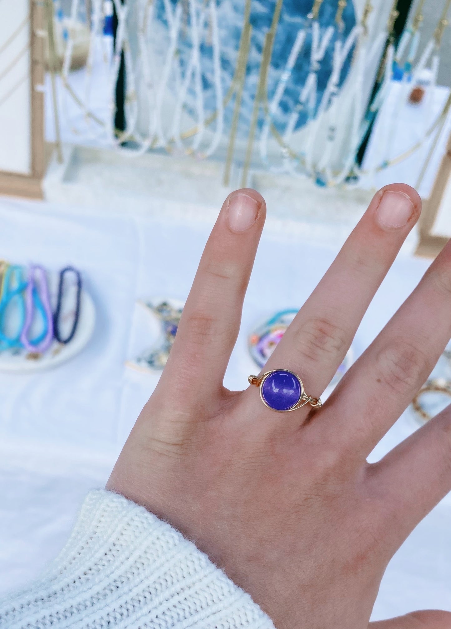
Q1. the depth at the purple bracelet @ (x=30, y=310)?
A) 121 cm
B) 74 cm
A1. B

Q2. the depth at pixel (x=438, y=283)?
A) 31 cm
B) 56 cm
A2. B

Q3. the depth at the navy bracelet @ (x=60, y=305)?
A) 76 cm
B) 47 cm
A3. A

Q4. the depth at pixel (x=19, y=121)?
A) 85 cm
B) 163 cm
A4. A

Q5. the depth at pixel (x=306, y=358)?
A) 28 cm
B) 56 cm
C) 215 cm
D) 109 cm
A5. B

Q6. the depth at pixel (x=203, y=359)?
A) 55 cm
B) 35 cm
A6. A

